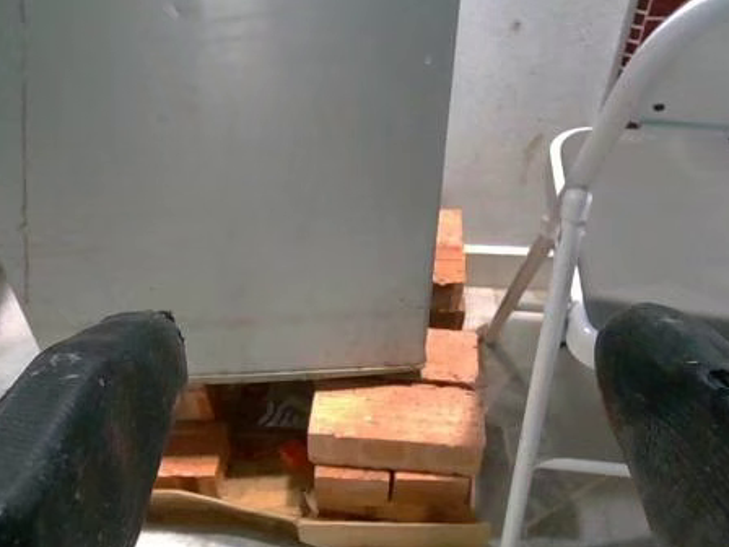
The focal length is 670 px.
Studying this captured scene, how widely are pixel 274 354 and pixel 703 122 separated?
18.97 inches

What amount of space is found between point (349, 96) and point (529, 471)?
17.63 inches

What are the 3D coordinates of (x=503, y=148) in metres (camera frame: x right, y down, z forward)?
(0.216, -0.193, 1.054)

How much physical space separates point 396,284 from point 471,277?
523 millimetres

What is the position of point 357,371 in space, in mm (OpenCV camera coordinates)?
(-10, 118, 786)

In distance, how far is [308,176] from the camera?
604 mm

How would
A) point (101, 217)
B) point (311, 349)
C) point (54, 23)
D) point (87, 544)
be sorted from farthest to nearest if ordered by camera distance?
1. point (311, 349)
2. point (101, 217)
3. point (54, 23)
4. point (87, 544)

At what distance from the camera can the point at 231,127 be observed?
567 millimetres

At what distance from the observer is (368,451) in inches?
29.90

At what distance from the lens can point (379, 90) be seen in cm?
55.8

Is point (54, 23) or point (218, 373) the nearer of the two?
point (54, 23)

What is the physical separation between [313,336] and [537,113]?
522 millimetres

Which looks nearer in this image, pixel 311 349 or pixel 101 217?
pixel 101 217

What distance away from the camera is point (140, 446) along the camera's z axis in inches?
3.19

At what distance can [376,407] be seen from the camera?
777 mm

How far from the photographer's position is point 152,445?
3.39 inches

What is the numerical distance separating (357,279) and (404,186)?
0.400ft

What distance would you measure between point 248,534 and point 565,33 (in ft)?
2.642

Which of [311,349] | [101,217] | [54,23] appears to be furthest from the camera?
[311,349]

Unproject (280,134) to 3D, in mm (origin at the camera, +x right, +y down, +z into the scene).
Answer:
(-72, -119, 575)

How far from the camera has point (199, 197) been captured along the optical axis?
609 millimetres

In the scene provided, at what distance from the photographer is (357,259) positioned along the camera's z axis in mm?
677
